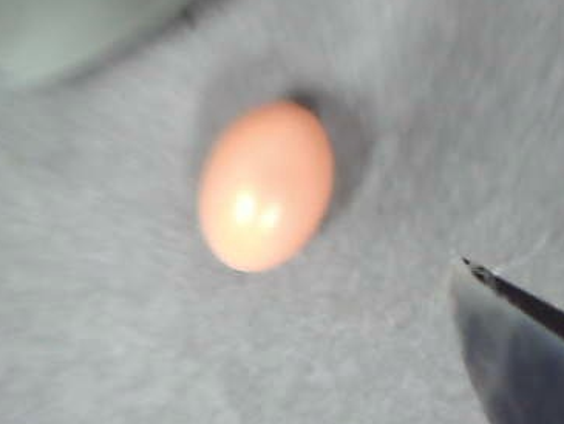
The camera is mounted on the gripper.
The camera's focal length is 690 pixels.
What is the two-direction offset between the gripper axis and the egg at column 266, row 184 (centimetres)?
1.4 cm to the right / 2.4 cm down
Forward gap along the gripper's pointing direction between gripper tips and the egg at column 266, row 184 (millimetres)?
around 91 mm
